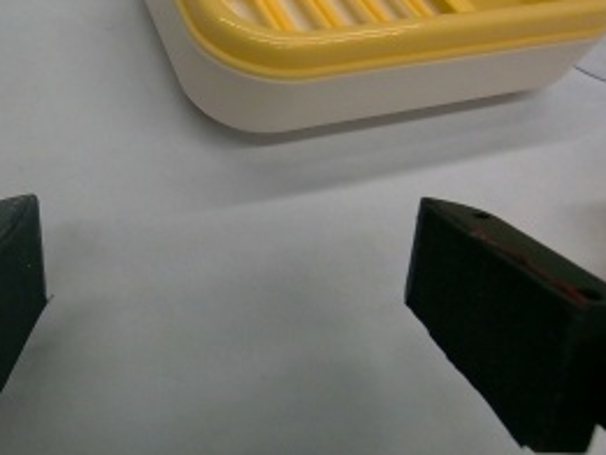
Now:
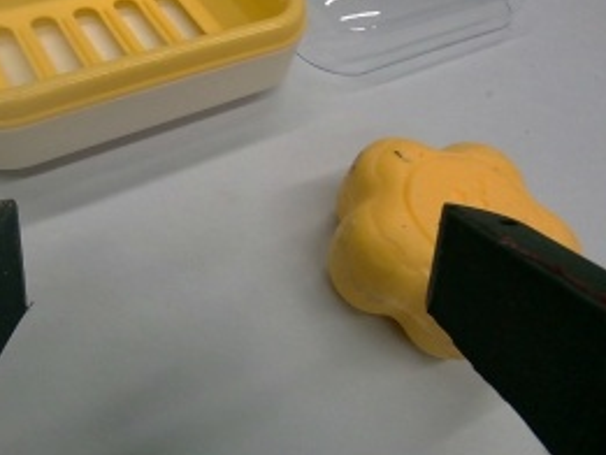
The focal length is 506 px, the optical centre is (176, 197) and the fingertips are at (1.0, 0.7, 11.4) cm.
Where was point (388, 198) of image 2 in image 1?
out of view
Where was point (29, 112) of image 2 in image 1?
[318, 64]
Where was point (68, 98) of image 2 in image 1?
[363, 54]
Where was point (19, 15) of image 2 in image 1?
out of view
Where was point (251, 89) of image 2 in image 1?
[528, 83]
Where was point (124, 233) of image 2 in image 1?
[376, 228]
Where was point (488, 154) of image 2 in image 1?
out of view
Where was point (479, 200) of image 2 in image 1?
out of view
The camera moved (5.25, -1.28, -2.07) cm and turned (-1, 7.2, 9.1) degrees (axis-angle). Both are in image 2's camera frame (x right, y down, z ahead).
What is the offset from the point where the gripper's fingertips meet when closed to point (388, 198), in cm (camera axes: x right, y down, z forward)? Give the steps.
Same point in image 1: out of view, so can't triangulate
Depth ≈ 13.4 cm
Right of the camera = (x - centre x) · depth / focal length = (388 - 176) · 13.4 / 506 = 5.6 cm
Down from the camera = (y - centre y) · depth / focal length = (198 - 197) · 13.4 / 506 = 0.0 cm
From the fingertips = (right, down, depth) - fingertips = (5.6, 0.0, 13.4) - (1.0, 0.7, 11.4) = (4.6, -0.7, 2.0) cm
Is that point where the fingertips would close? no
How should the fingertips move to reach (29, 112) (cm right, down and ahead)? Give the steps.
Same point in image 1: (318, 64)
Lens distortion: small
Without the rotation = (318, 64) rotated by (1, -7.2, -9.1) degrees = (229, 42)
Shift in x = 229 - 29 = 200 px
Pixels from centre = 229 - 176 = 53 px
Depth = (focal length · move right - pixels from centre · move ahead) / shift = (506 · 5.25 - 53 · (-2.07)) / 200 = (2656.5 - (-109.71)) / 200 = 2766.21 / 200 = 13.8 cm
Right of the camera = (x - centre x) · depth / focal length = (29 - 176) · 13.8 / 506 = -4.0 cm
Down from the camera = (y - centre y) · depth / focal length = (112 - 197) · 13.8 / 506 = -2.3 cm
From the fingertips = (right, down, depth) - fingertips = (-4.0, -2.3, 13.8) - (1.0, 0.7, 11.4) = (-5.0, -3.0, 2.4) cm
Is that point where the fingertips would close? no
